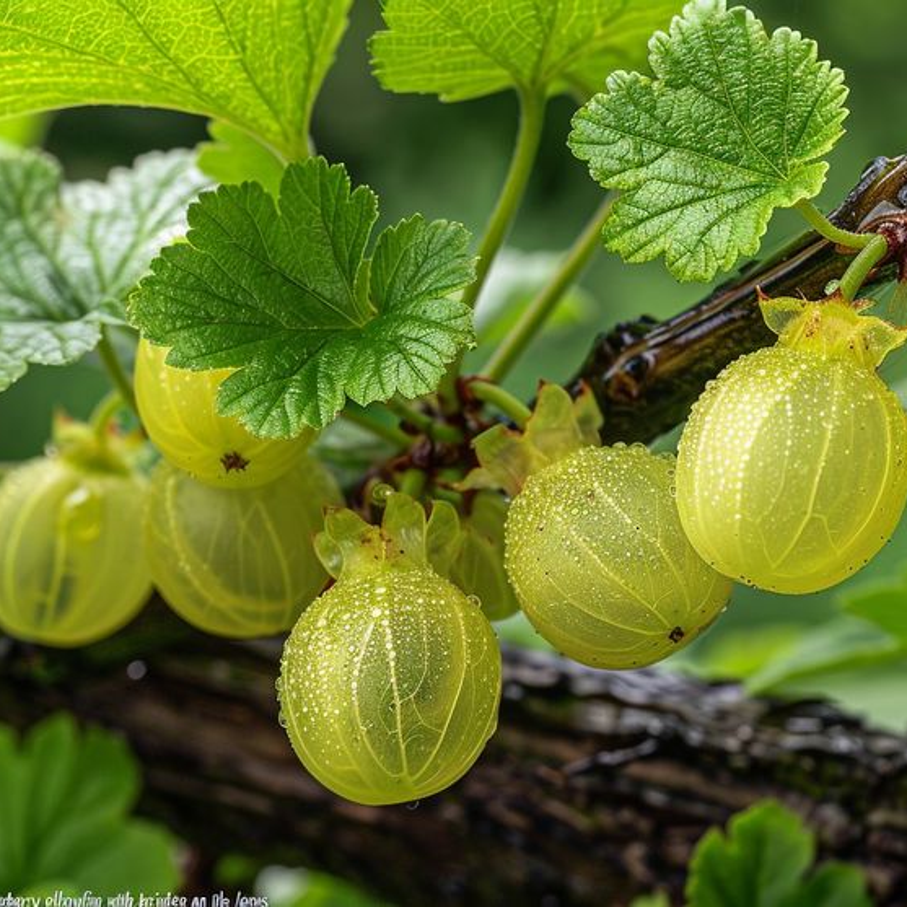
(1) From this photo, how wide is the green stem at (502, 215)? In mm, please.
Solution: 2
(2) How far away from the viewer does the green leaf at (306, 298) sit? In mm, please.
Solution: 187
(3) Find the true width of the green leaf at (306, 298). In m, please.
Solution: 0.029
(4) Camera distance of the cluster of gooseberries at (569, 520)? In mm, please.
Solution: 184
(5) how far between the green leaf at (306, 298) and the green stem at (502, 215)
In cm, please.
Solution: 3.3
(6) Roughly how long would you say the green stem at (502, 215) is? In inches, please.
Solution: 1.3
